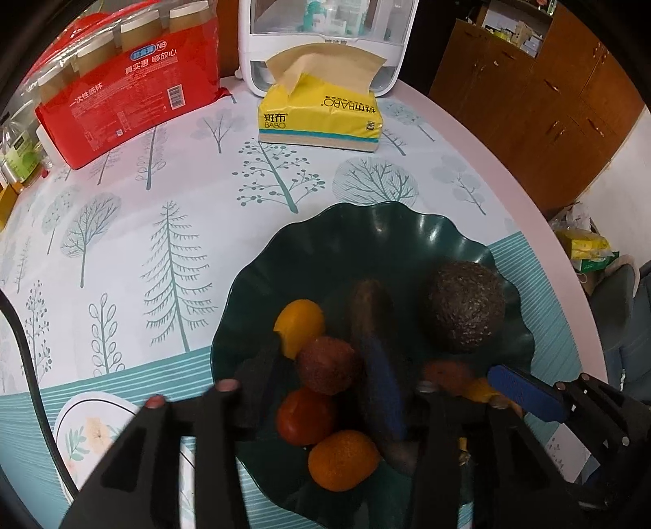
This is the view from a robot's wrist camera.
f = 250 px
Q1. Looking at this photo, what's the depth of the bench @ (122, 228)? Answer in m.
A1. It's 0.19 m away.

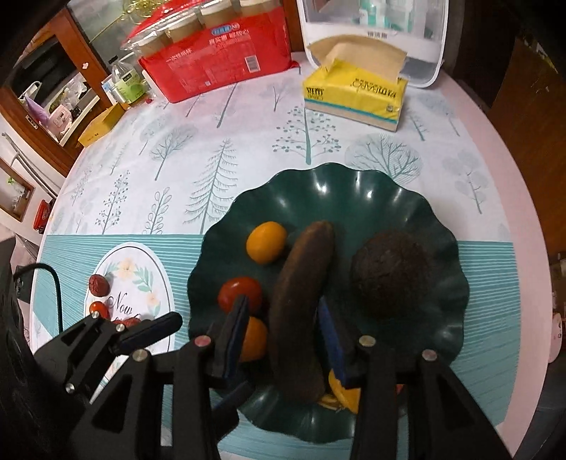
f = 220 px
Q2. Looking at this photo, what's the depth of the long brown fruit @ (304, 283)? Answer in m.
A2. It's 0.15 m away.

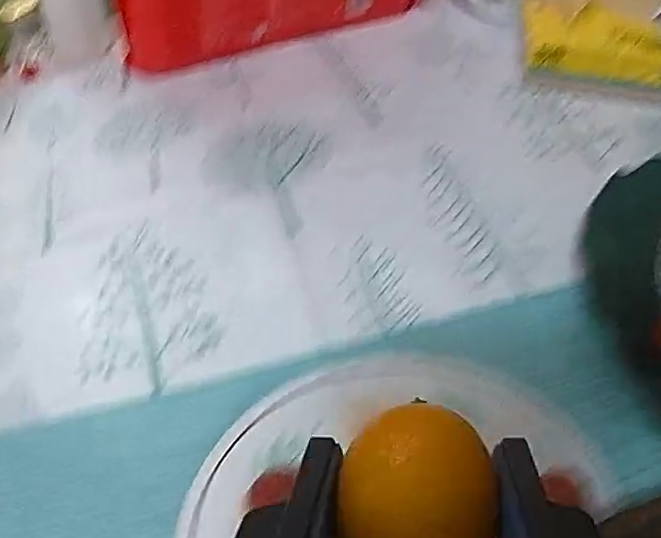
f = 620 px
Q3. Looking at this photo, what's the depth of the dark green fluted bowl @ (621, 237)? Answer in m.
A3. It's 0.34 m away.

